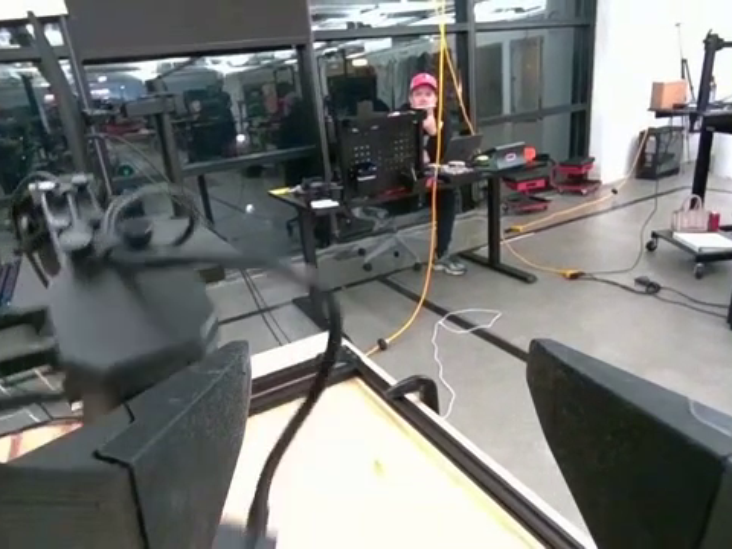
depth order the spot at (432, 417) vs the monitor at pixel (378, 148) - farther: the monitor at pixel (378, 148)
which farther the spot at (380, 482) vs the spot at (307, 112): the spot at (307, 112)
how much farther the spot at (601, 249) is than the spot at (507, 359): 4.5 feet
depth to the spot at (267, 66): 12.0 feet
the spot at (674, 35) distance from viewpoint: 14.7 feet
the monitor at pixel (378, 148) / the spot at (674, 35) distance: 11.9 feet
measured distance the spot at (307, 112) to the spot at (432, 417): 11.5 feet
